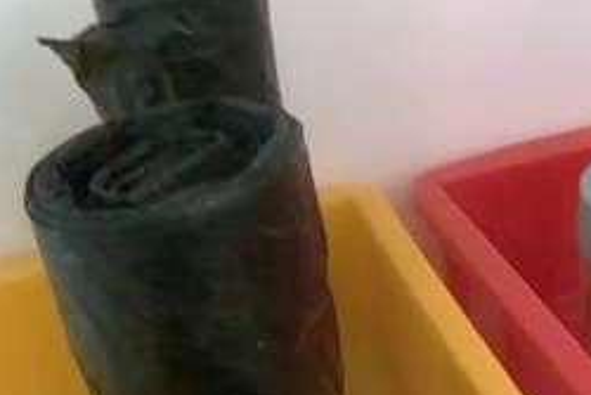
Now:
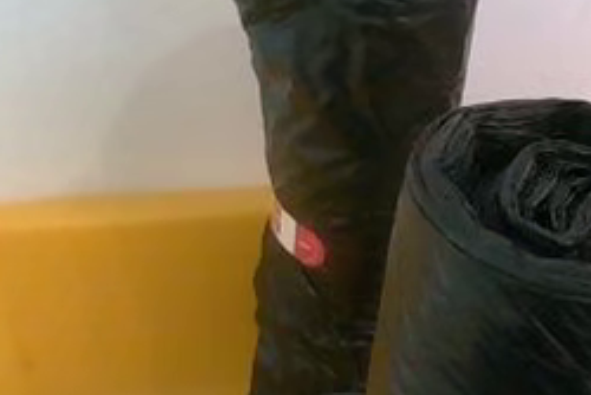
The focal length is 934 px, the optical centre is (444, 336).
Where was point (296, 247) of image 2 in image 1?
hidden
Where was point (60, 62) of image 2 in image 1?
out of view
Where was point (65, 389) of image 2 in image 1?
out of view
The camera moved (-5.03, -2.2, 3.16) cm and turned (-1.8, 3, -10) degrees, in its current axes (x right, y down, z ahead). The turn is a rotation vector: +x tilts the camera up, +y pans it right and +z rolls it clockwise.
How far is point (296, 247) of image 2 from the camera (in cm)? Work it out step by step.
Match in image 1: hidden, so can't triangulate
Depth by eye ≈ 22.9 cm
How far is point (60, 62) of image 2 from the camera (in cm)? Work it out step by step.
Match in image 1: out of view, so can't triangulate
Depth by eye ≈ 24.8 cm
